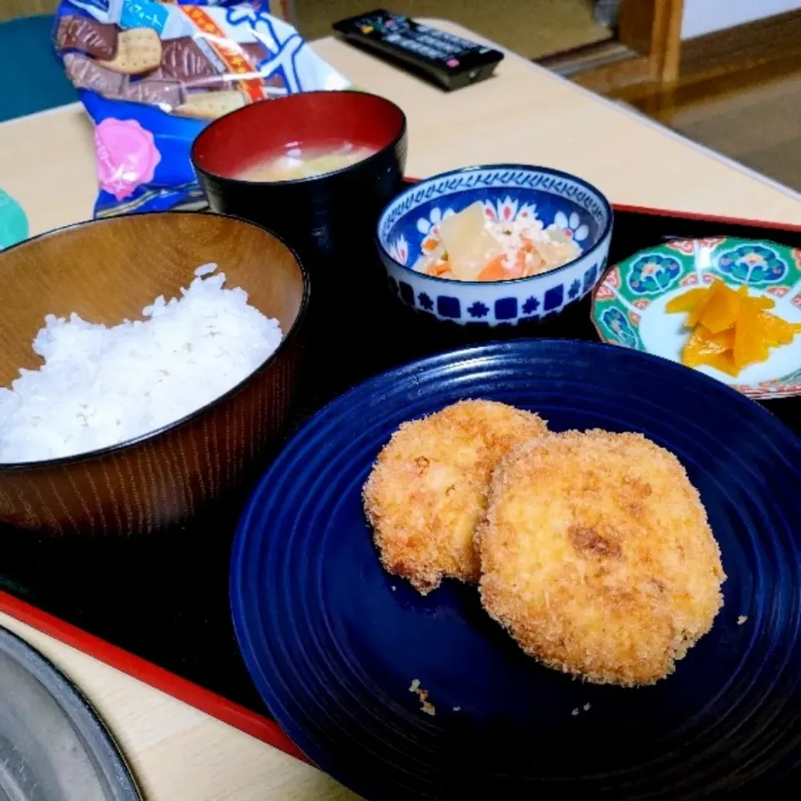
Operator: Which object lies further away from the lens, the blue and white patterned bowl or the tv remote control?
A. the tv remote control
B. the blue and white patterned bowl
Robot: A
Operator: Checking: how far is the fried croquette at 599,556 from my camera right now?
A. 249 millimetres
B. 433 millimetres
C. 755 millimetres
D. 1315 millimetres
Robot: B
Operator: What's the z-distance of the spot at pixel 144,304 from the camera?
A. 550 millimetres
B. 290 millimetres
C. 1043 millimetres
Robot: A
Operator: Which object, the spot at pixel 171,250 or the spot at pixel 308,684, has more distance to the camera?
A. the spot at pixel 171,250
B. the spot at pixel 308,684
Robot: A
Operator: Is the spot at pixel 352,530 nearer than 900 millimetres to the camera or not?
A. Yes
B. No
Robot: A
